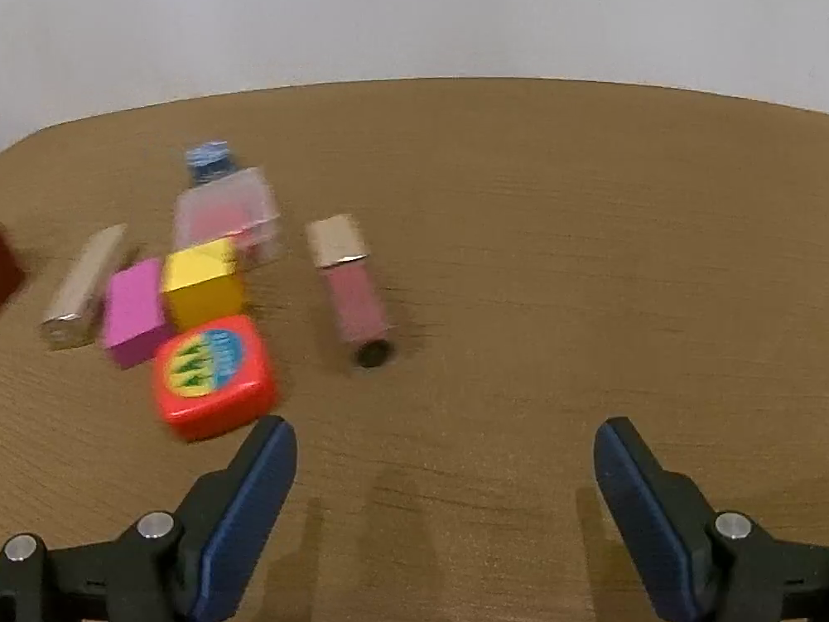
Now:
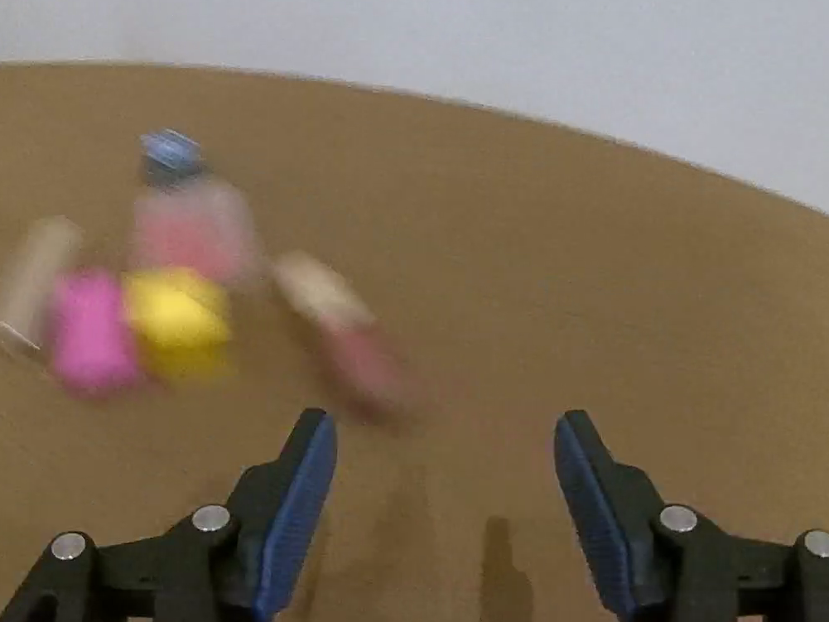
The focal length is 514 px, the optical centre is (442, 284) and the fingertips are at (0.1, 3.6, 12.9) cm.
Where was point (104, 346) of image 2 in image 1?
[146, 316]
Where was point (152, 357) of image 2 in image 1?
[189, 317]
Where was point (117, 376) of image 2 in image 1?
[157, 339]
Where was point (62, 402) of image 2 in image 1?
[108, 374]
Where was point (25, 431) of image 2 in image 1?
[76, 399]
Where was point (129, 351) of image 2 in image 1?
[169, 316]
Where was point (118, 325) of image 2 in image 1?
[159, 296]
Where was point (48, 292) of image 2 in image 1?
[98, 286]
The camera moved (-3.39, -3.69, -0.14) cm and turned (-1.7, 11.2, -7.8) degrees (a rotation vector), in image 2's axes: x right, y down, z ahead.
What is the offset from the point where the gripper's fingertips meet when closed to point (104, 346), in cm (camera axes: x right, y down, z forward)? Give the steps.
In image 1: (146, 316)
Lens distortion: significant, but it mostly cancels in the depth
Without the rotation = (146, 316) rotated by (1.7, -11.2, 7.8) degrees = (-7, 250)
Parallax in x = -7 - 104 = -111 px
Pixels from centre = -7 - 442 = -449 px
Depth = (focal length * move right - pixels from centre * move ahead) / parallax = (514 * (-3.39) - (-449) * (-0.14)) / (-111) = (-1742.46 - 62.86) / (-111) = -1805.32 / (-111) = 16.3 cm
Right of the camera ≈ -12.8 cm
Down from the camera ≈ 2.3 cm
From the fingertips = (right, down, depth) - fingertips = (-12.8, 2.3, 16.3) - (0.1, 3.6, 12.9) = (-12.9, -1.3, 3.4) cm
Between the fingers? no
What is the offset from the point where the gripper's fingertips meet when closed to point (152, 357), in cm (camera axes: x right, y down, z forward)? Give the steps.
In image 1: (189, 317)
Lens distortion: significant, but it mostly cancels in the depth
Without the rotation = (189, 317) rotated by (1.7, -11.2, 7.8) degrees = (48, 258)
Parallax in x = 48 - 152 = -104 px
Pixels from centre = 48 - 442 = -394 px
Depth = (focal length * move right - pixels from centre * move ahead) / parallax = (514 * (-3.39) - (-394) * (-0.14)) / (-104) = (-1742.46 - 55.16) / (-104) = -1797.62 / (-104) = 17.3 cm
Right of the camera ≈ -11.1 cm
Down from the camera ≈ 2.8 cm
From the fingertips = (right, down, depth) - fingertips = (-11.1, 2.8, 17.3) - (0.1, 3.6, 12.9) = (-11.2, -0.8, 4.4) cm
Between the fingers? no
